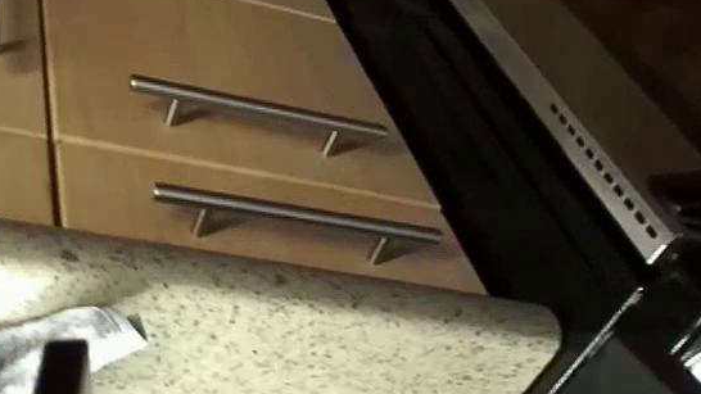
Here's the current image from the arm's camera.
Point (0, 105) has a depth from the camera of 23.6 inches.
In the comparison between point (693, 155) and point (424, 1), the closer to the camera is point (693, 155).
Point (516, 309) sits 24.2 inches from the camera.
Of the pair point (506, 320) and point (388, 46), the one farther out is point (388, 46).
